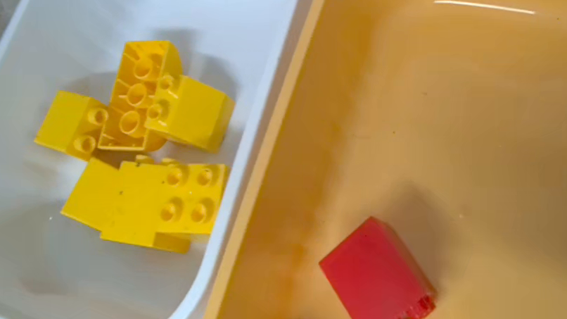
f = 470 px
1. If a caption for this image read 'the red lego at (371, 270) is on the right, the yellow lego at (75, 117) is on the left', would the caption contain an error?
no
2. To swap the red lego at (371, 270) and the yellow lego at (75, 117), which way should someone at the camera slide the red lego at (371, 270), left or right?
left
